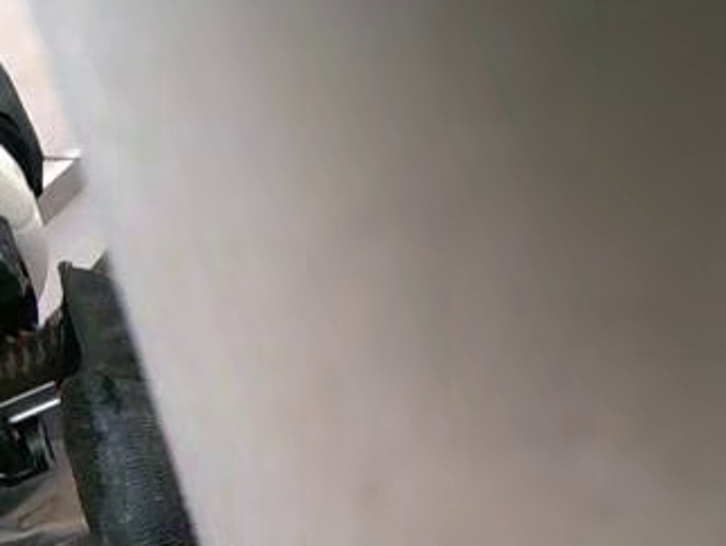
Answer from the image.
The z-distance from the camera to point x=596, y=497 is 5cm.
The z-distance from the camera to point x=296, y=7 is 4cm.
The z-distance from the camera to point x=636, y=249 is 4cm.
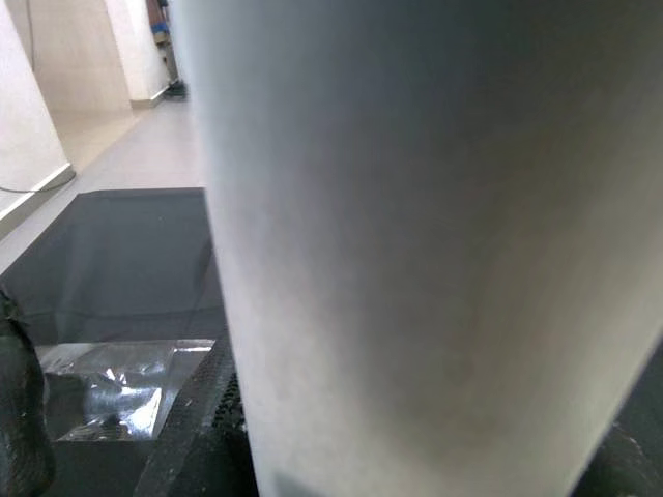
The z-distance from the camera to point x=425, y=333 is 5cm.
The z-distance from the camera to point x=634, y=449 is 6cm.
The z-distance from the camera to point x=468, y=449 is 6cm.
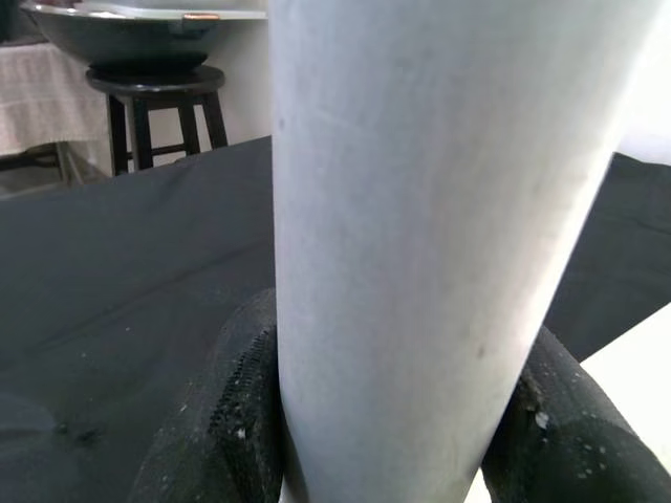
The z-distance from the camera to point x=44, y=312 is 23cm.
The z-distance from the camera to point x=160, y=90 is 78cm.
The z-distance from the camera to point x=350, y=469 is 6cm.
